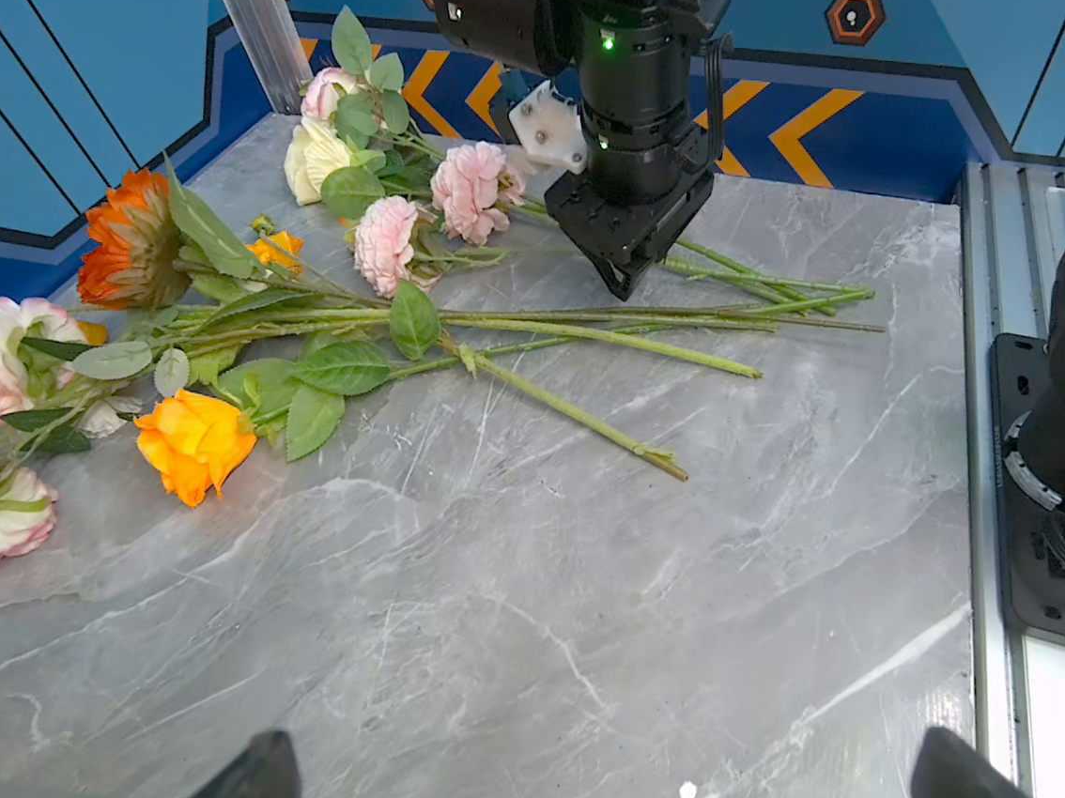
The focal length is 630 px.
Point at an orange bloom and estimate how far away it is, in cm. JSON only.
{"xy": [194, 441], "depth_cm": 37.7}
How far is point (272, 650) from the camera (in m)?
0.337
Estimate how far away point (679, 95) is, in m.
0.312
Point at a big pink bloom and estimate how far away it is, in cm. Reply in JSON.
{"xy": [7, 523], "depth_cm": 36.9}
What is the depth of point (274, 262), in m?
0.466
